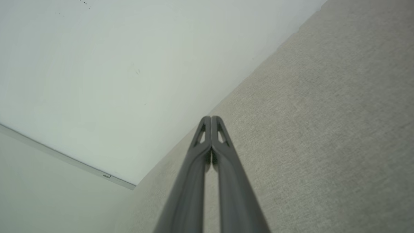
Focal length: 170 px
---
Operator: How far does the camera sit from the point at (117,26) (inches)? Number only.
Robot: 21.4
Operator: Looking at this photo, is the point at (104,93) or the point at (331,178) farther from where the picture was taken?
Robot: point at (104,93)
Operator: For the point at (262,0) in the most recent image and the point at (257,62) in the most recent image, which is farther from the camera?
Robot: point at (257,62) in the most recent image
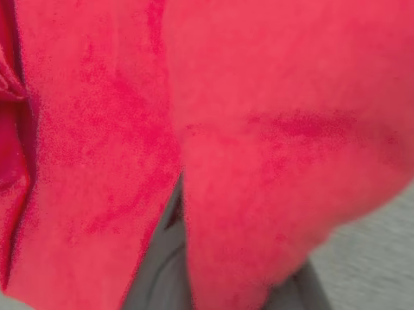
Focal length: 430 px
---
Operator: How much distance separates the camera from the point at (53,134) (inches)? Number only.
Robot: 7.1
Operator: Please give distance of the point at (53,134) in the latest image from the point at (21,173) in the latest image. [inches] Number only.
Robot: 0.8
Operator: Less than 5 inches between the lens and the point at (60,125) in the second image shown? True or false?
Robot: false
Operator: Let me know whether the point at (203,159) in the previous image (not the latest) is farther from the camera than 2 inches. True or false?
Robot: true
